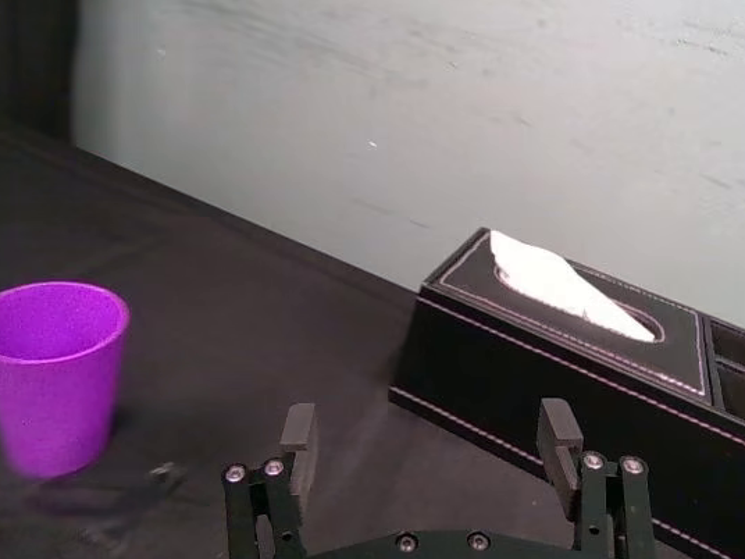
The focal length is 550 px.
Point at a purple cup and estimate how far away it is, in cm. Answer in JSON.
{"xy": [43, 342], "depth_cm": 27.9}
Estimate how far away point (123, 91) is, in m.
0.927
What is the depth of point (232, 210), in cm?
91.0
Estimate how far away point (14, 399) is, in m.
0.236
